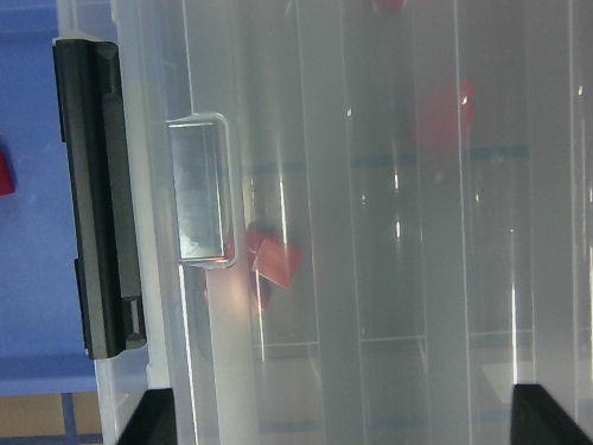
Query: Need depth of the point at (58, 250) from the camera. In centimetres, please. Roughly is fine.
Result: 47 cm
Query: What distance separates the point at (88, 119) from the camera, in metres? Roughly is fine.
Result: 0.29 m
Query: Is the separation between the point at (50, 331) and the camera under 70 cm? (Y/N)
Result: Y
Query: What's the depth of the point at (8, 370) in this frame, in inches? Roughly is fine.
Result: 19 in
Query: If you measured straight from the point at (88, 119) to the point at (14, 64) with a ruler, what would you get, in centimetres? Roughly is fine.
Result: 22 cm
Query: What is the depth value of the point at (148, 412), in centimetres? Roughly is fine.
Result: 13 cm
